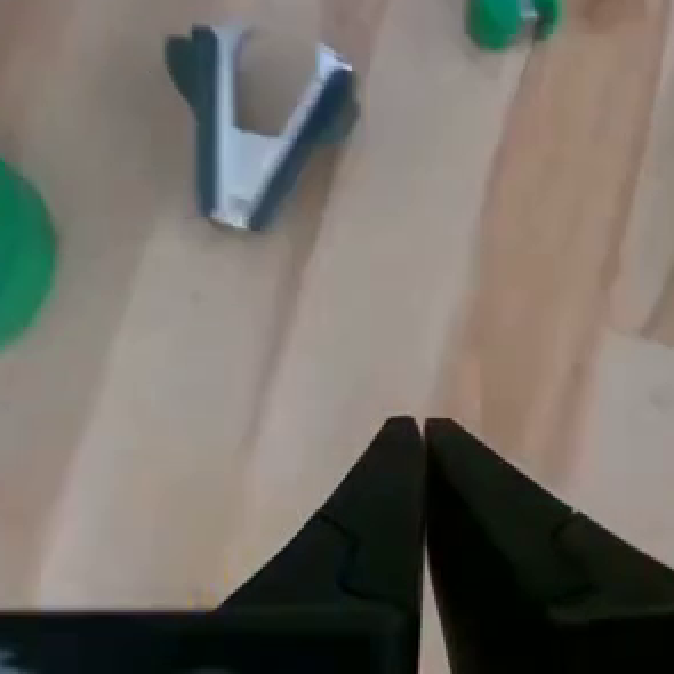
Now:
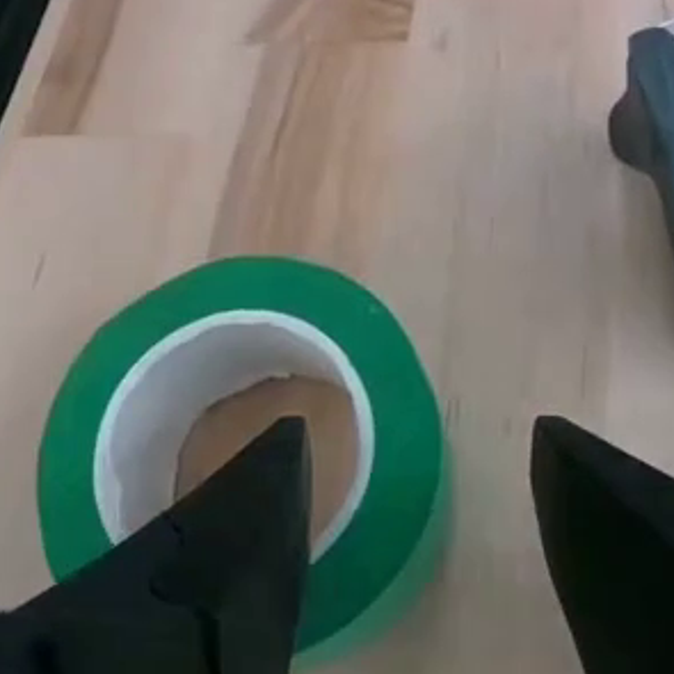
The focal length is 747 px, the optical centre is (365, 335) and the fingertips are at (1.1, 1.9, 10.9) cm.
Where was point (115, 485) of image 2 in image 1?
out of view
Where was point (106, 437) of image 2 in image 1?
out of view
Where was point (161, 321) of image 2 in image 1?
out of view
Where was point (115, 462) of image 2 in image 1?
out of view
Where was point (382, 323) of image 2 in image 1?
[9, 182]
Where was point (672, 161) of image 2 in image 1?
[206, 111]
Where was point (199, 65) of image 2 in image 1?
out of view
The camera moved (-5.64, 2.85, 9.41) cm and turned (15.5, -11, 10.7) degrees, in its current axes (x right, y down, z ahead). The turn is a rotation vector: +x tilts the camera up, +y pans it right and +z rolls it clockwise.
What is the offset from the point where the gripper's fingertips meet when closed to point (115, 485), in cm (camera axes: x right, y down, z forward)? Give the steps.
Same point in image 1: out of view, so can't triangulate
Depth ≈ 10.0 cm
Right of the camera = (x − centre x) × depth / focal length = (115 − 365) × 10.0 / 747 = -3.3 cm
Down from the camera = (y − centre y) × depth / focal length = (485 − 335) × 10.0 / 747 = 2.0 cm
From the fingertips = (right, down, depth) − fingertips = (-3.3, 2.0, 10.0) − (1.1, 1.9, 10.9) = (-4.4, 0.1, -0.9) cm
If I closed now, would that point be between the fingertips? maybe
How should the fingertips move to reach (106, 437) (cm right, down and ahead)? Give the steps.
Same point in image 1: out of view, so can't triangulate
Depth ≈ 10.2 cm
Right of the camera = (x − centre x) × depth / focal length = (106 − 365) × 10.2 / 747 = -3.5 cm
Down from the camera = (y − centre y) × depth / focal length = (437 − 335) × 10.2 / 747 = 1.4 cm
From the fingertips = (right, down, depth) − fingertips = (-3.5, 1.4, 10.2) − (1.1, 1.9, 10.9) = (-4.6, -0.5, -0.7) cm
If I closed now, would that point be between the fingertips? maybe
